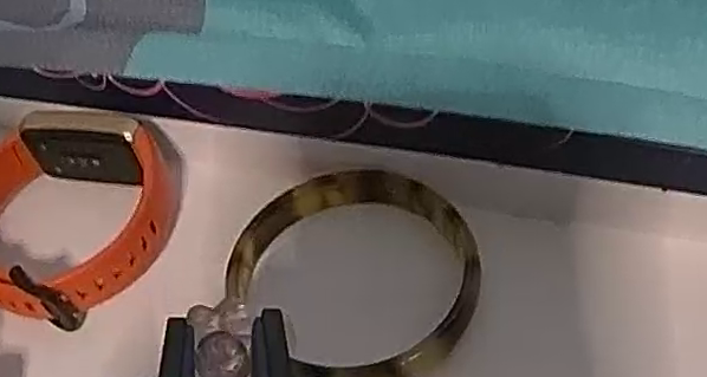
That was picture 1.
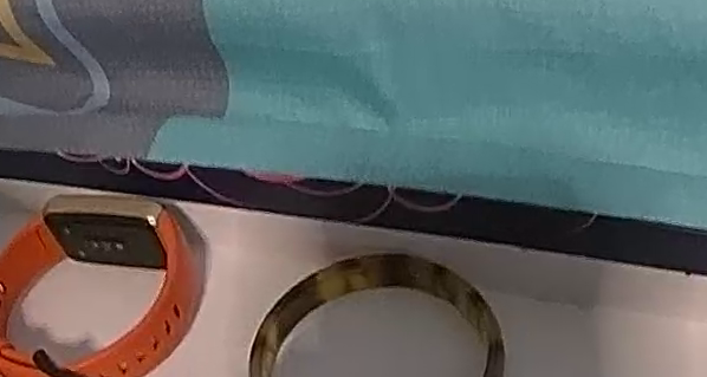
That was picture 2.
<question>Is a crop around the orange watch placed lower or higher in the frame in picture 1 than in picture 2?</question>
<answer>higher</answer>
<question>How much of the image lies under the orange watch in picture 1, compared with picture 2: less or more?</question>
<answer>more</answer>
